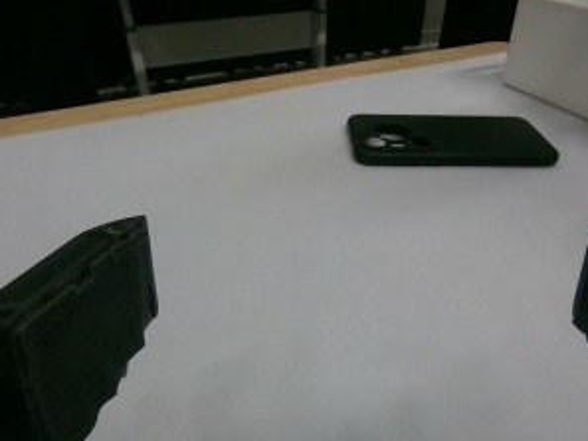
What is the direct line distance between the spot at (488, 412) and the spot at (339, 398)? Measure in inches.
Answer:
2.4 inches
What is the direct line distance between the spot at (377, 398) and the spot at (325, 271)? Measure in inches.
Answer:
3.0 inches
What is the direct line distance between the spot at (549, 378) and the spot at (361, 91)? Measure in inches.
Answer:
13.4 inches
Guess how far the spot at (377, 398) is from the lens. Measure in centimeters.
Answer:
17.5 centimeters
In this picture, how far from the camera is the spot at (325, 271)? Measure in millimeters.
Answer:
234 millimeters
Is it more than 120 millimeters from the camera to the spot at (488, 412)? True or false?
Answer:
true
